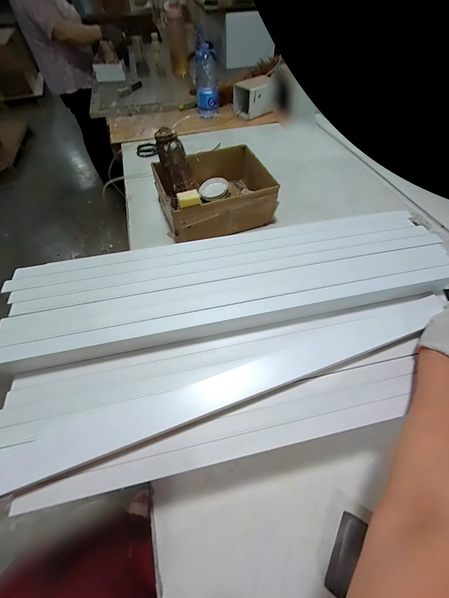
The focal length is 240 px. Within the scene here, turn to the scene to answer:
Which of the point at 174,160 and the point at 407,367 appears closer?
the point at 407,367

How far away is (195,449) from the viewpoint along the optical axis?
12.80 inches

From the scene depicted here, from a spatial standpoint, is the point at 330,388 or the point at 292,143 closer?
the point at 330,388

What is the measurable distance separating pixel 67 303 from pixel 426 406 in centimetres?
53.9

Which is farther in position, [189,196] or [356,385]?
[189,196]

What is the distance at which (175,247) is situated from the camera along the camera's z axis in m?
0.469

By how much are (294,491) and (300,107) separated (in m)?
1.467

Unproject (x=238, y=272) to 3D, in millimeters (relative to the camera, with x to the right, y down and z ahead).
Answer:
(25, -47, 431)

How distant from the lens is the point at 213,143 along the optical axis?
100.8cm

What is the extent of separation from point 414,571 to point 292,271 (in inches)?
13.90

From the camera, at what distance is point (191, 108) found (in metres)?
1.176

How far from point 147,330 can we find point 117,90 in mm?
1384

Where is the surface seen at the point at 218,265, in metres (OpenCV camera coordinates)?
(-0.011, -0.060, 0.438)

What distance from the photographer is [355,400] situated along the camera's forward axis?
0.356 metres

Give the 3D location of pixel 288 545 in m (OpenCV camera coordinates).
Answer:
(0.099, 0.380, 0.372)

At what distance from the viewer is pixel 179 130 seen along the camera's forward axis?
1.048 metres

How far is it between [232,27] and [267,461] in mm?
2141

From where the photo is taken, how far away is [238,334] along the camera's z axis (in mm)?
411

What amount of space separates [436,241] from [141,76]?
1.739 metres

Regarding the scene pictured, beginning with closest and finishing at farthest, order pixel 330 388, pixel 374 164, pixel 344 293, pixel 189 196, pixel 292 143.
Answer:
pixel 330 388 → pixel 344 293 → pixel 189 196 → pixel 374 164 → pixel 292 143

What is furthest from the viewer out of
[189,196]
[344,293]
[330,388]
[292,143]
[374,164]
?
[292,143]

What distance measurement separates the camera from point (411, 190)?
83.9cm

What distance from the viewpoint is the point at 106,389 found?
0.368 m
